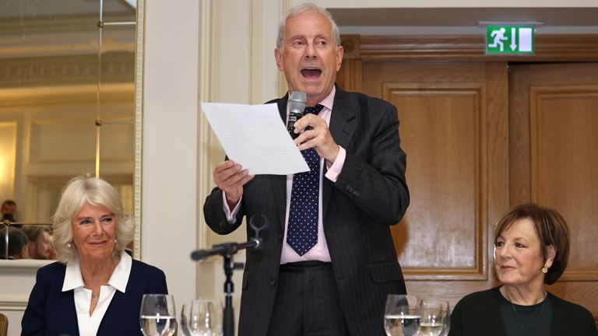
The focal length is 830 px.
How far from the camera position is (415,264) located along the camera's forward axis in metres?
5.78

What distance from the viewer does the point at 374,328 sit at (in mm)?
2377

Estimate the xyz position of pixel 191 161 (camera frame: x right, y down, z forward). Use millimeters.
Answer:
(-590, -36, 4570)

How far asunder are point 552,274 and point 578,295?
3.02m

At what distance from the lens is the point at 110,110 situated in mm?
4703

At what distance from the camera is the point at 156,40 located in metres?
4.63

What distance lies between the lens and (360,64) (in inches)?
231

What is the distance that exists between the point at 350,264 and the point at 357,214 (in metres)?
0.17

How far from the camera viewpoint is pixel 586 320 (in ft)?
9.02

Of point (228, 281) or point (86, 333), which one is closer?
point (228, 281)

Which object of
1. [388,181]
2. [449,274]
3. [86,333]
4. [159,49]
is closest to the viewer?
[388,181]

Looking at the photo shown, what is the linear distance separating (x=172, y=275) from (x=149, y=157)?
0.66 meters

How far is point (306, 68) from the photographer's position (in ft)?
8.35

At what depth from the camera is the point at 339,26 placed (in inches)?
226

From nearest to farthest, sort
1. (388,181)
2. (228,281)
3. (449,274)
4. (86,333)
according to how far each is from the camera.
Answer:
(228,281) → (388,181) → (86,333) → (449,274)

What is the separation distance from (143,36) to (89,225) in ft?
5.91

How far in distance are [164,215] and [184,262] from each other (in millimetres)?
278

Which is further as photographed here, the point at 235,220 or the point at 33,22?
the point at 33,22

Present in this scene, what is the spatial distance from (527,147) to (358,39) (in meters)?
1.41

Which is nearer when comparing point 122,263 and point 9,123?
point 122,263

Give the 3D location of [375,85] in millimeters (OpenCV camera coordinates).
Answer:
(543, -587, 5906)

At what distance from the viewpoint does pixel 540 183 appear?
582cm

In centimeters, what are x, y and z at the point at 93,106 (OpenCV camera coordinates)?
(-116, -35, 473)
